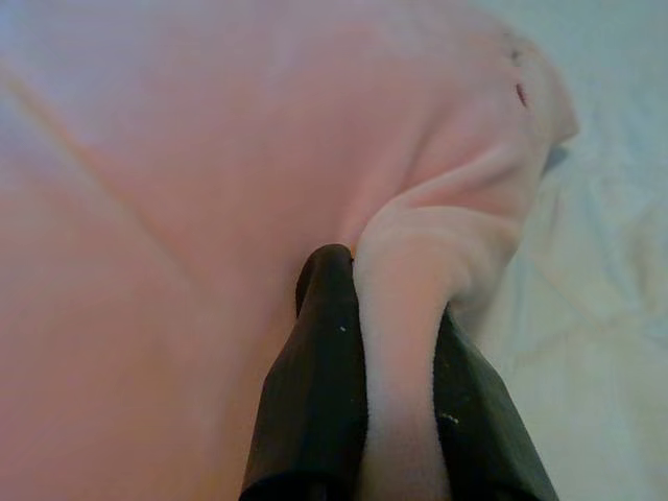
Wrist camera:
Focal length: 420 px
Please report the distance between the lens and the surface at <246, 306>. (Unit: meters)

Looks like 0.092 m.

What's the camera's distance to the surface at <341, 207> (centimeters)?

Looks like 11.0 cm.

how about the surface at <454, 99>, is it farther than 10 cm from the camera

Yes.

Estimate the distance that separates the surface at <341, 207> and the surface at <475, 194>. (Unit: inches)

Around 1.5 in, point to point.

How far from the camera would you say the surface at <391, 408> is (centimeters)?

About 5.8 cm.

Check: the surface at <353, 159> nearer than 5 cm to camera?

No.

